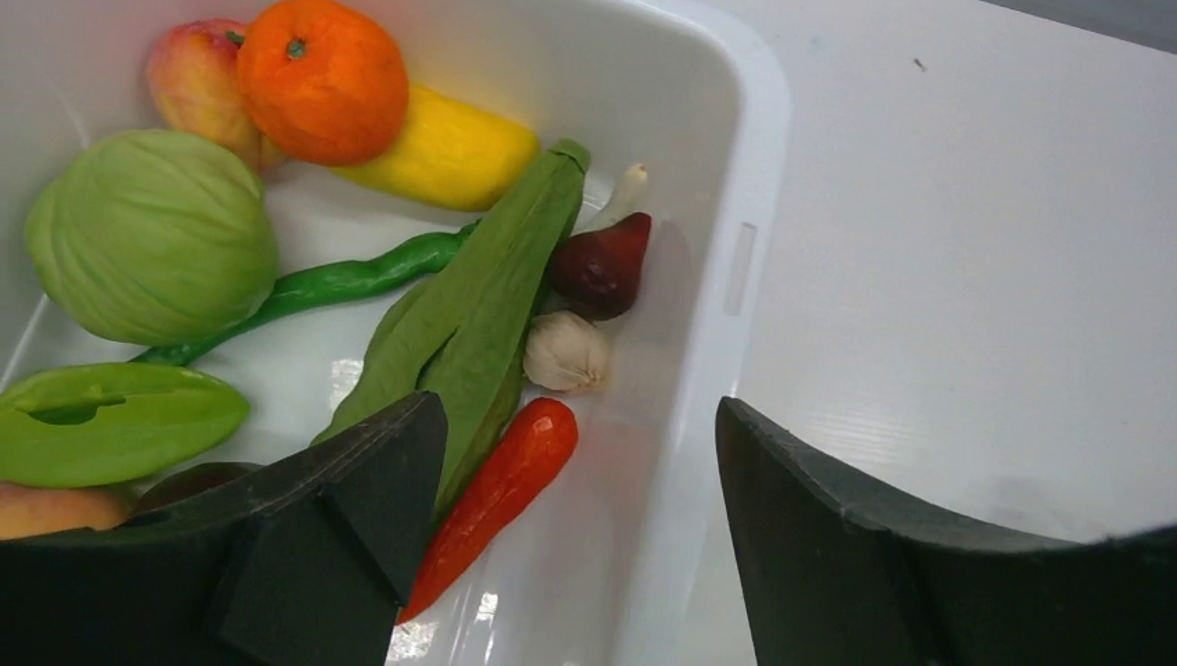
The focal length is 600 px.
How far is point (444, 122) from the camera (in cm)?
31.6
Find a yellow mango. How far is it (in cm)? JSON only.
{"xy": [455, 160], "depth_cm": 31.9}
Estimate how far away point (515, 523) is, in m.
0.336
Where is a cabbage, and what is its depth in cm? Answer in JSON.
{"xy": [149, 232], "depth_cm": 24.1}
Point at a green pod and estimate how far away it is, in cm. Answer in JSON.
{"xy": [104, 422], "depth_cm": 26.1}
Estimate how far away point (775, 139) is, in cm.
24.6
